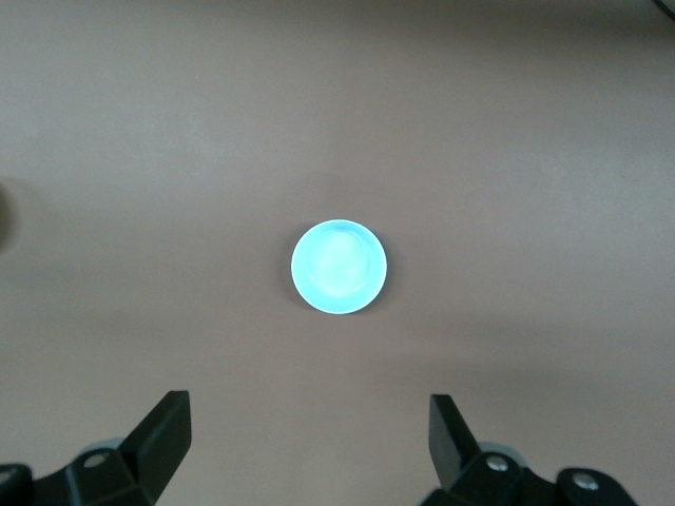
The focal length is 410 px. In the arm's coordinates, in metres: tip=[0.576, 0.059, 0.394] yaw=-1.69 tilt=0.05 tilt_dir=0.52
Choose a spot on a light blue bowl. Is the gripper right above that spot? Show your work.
Light blue bowl: pixel (339, 263)
Going straight down, the gripper lands at: (338, 276)
Error right in the image ≈ 0.001 m
Error up in the image ≈ 0.019 m
Image right, in the arm's axes = (cos(yaw), sin(yaw)) = (cos(-1.69), sin(-1.69)) = (-0.119, -0.993)
Image up, in the arm's axes = (-sin(yaw), cos(yaw)) = (0.993, -0.119)
Move = error right × image right + error up × image up = 0.001 × (-0.119, -0.993) + 0.019 × (0.993, -0.119) = (0.019, -0.003) m
New position = tip + move = (0.576, 0.059) + (0.019, -0.003) = (0.595, 0.056) m
Length of the move = √(0.019² + (-0.003)²) = 0.019 m
Lined up (within 0.02 m)? 0.019 < 0.02, so yes
